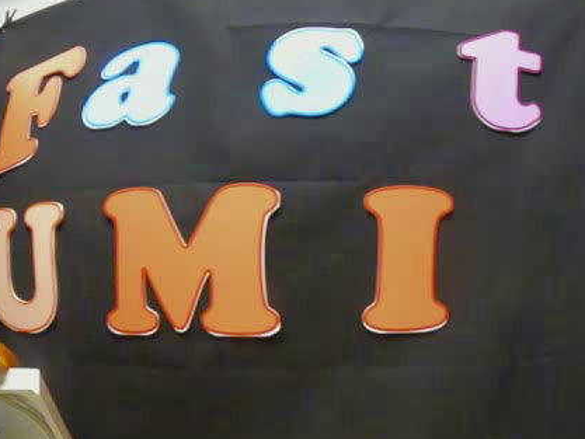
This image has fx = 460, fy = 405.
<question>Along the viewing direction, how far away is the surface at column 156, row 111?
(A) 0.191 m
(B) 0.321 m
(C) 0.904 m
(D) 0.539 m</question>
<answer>C</answer>
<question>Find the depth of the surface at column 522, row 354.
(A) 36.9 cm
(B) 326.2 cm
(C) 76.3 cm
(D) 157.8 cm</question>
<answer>C</answer>
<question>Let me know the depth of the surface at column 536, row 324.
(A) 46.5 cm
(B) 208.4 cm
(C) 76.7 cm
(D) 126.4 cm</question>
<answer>C</answer>
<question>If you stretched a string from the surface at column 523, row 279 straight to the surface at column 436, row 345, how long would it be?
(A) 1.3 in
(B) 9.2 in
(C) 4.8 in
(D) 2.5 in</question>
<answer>B</answer>
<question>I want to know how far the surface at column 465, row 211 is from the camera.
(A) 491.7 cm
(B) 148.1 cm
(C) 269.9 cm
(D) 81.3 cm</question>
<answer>D</answer>
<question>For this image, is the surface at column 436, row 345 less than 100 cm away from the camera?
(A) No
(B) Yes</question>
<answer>B</answer>
